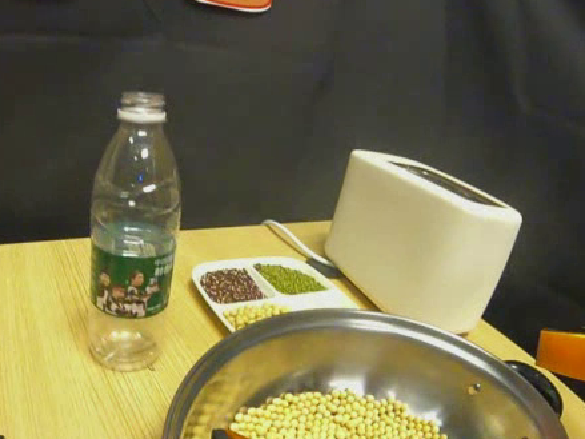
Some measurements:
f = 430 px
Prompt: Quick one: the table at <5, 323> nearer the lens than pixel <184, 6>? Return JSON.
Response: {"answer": true}

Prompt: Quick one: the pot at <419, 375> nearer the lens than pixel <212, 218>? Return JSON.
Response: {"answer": true}

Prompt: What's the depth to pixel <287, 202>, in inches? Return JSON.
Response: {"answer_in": 31.5}

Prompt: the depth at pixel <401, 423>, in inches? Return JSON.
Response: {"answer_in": 11.7}

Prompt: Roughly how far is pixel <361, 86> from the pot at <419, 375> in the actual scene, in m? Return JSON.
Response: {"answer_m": 0.623}

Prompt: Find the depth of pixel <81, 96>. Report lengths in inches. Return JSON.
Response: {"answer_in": 19.6}

